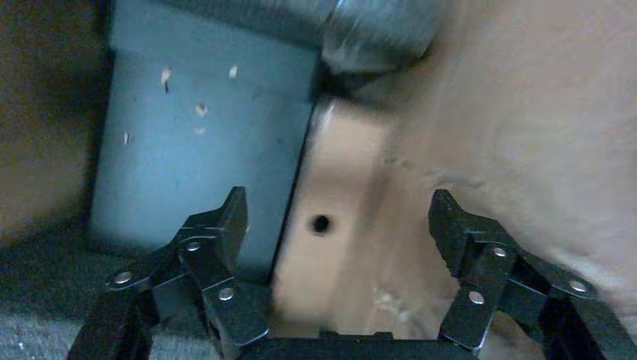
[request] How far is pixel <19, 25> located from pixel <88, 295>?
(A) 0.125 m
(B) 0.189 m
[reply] B
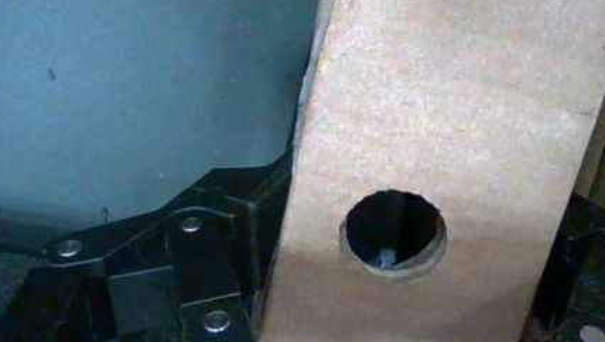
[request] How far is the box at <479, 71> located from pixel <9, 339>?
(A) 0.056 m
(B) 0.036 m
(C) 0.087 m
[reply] C
